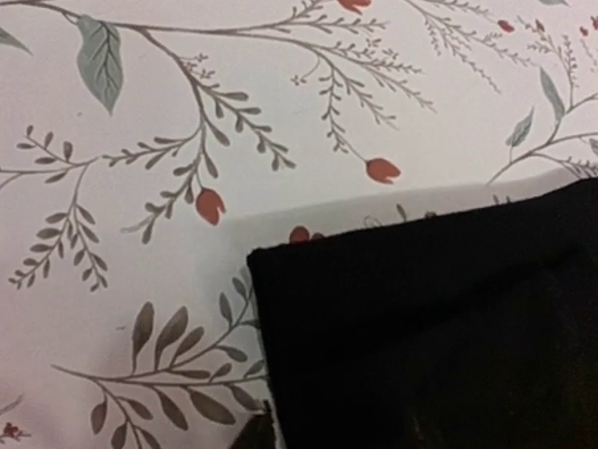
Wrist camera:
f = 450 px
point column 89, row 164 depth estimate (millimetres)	122
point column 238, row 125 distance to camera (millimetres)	137
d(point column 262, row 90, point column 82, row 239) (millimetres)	72
